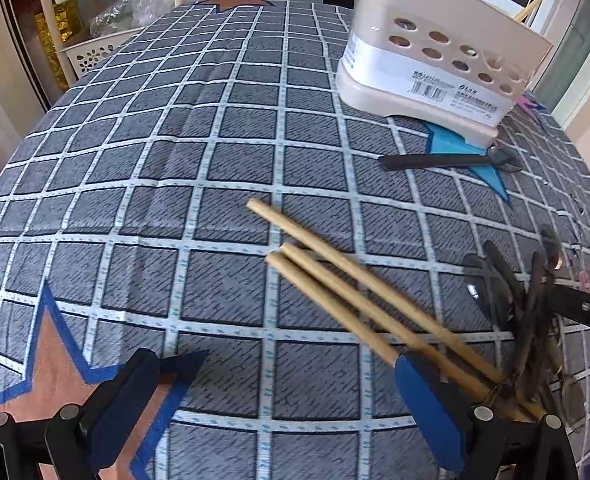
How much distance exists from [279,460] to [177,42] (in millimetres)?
396

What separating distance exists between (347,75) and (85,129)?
8.36 inches

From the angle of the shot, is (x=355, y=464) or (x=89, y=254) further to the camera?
(x=89, y=254)

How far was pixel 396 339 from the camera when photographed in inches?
4.72

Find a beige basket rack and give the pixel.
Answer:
(89,14)

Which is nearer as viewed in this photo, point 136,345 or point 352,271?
point 136,345

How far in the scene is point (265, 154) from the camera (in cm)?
16.6

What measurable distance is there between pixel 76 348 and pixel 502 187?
307 mm

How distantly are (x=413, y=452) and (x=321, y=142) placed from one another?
0.181 m

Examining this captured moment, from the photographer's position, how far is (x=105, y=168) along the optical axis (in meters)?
0.152

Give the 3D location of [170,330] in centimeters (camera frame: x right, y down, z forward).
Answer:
(-5.4, 3.8, 11.0)

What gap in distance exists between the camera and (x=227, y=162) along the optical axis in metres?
0.160

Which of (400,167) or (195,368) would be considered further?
(400,167)

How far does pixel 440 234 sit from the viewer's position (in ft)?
0.505

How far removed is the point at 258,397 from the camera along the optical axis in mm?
101

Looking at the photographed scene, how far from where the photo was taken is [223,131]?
175 millimetres

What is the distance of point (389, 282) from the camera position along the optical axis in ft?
0.440

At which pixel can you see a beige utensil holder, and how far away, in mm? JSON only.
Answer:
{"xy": [440, 56], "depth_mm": 151}

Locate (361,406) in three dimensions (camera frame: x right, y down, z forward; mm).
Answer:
(29, 69, 103)
